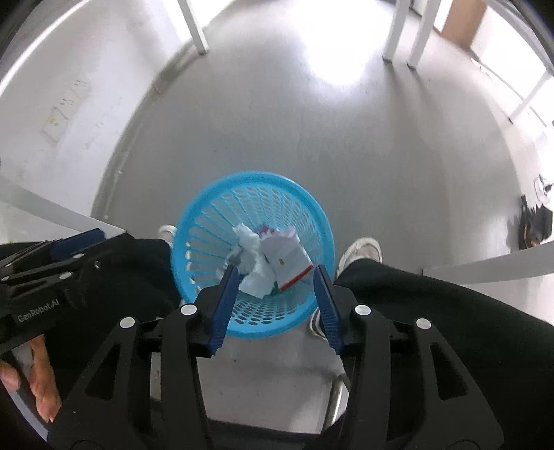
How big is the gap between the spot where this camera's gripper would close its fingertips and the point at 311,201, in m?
0.221

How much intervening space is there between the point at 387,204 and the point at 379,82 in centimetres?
59.1

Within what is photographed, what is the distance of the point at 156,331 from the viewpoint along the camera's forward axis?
0.067 meters

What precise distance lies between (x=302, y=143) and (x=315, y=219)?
0.397 metres

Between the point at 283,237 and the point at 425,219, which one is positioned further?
the point at 425,219

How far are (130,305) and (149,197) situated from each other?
18.97 inches

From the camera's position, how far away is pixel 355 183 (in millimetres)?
599

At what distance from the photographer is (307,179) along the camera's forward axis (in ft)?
2.015

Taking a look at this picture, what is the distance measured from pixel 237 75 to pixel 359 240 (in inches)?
32.84

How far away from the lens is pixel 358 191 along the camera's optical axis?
592 millimetres

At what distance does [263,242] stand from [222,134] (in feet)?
1.422

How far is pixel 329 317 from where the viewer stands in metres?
0.086

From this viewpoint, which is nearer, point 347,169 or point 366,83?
point 347,169

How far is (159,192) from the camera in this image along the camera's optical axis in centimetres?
64.7

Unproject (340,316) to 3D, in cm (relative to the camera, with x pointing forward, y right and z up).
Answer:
(7.8, 2.6, -4.0)

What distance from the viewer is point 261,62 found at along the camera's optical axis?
2.608 feet

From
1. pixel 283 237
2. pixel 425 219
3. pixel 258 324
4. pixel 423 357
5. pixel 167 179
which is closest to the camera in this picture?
pixel 423 357

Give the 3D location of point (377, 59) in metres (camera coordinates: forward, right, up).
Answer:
(0.769, 0.527, 0.830)

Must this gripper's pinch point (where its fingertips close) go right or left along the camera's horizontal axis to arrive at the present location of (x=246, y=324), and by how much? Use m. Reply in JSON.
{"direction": "left", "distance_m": 0.048}

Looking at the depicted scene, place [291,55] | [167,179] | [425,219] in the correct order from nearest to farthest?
1. [425,219]
2. [167,179]
3. [291,55]

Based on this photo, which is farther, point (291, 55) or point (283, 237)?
point (291, 55)

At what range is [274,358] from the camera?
48.5 centimetres

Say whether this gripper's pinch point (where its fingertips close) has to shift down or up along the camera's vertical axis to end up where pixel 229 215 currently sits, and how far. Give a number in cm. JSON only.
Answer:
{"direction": "up", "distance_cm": 4.6}

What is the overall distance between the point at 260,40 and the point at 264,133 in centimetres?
72.7

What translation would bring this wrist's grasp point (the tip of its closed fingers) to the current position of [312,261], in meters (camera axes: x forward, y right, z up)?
(0.269, 0.070, -0.042)

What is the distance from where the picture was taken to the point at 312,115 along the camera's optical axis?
680 millimetres

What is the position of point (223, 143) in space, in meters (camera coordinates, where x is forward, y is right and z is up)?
(0.675, -0.175, 0.257)
